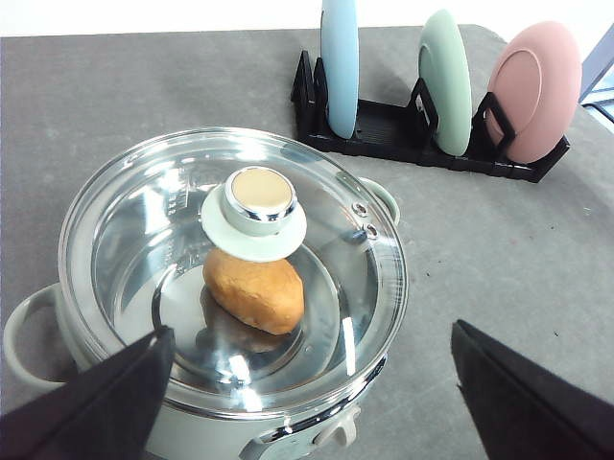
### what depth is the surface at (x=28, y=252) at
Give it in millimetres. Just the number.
418

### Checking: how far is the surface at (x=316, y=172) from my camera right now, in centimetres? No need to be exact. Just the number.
39

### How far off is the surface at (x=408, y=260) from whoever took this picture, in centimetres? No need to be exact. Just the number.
54

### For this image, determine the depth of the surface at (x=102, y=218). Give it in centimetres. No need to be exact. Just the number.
31

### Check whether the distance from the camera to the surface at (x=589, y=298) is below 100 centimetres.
Yep.

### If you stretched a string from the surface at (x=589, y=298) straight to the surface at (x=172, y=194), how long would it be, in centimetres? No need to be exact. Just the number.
54

